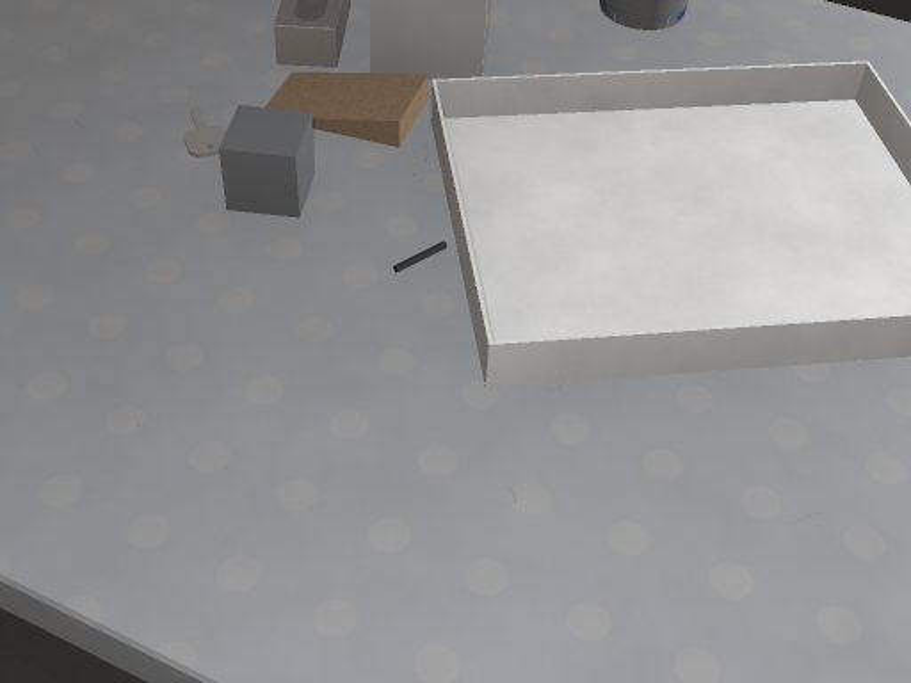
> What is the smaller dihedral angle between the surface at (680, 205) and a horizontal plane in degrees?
0 degrees.
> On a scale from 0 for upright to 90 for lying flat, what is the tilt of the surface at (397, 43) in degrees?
0 degrees.
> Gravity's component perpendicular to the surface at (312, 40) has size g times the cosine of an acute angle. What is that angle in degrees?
90 degrees.
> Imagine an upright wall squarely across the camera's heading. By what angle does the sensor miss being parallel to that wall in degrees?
45 degrees.
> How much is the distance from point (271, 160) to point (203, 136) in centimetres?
9.3 cm.
